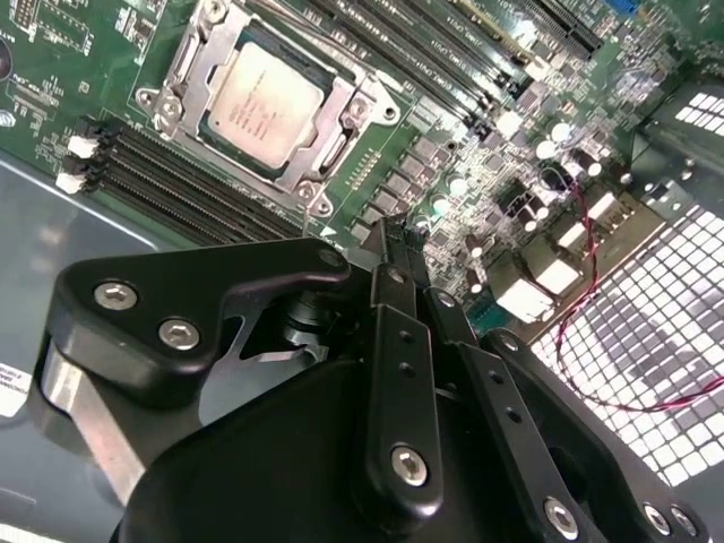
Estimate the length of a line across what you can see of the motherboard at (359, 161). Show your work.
Actual span ≈ 28.9 cm
Edge pixels: (25, 161), (629, 161)
Apparent span = 629 − 25 = 604 px
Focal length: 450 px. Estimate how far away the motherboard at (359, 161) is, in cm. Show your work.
Distance from the camera = focal length × actual span / apparent span = 450 × 28.9 / 604 = 21.5 cm
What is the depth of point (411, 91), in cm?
19.4
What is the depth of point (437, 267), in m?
0.24
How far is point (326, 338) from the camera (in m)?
0.11
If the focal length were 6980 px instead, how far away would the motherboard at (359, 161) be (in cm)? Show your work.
Distance from the camera = focal length × actual span / apparent span = 6980 × 28.9 / 604 = 334.0 cm
